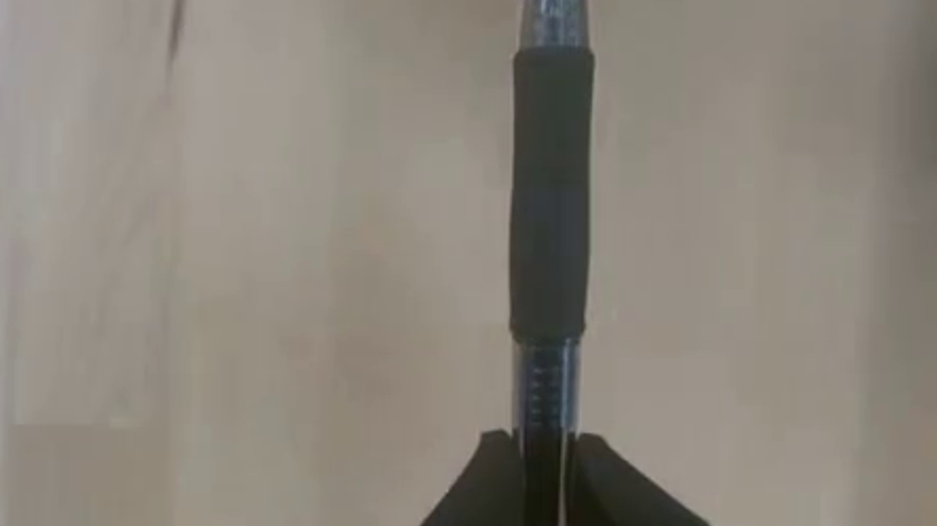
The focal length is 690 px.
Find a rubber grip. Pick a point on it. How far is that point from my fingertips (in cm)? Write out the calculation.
Where the fingertips would meet: pixel (548, 482), depth ≈ 10.9 cm
Rubber grip: pixel (555, 70), depth ≈ 8.8 cm
Ahead = object depth - fingertip depth = 8.8 - 10.9 = -2.1 cm
Right of the fingertips ≈ -0.1 cm
Down from the fingertips ≈ -5.7 cm
Straight-line distance = √(ahead² + right² + down²) = √((-2.1)² + (-0.1)² + (-5.7)²) = 6.1 cm
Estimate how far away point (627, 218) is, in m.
0.220
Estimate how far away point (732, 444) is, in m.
0.233
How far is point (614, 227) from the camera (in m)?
0.220
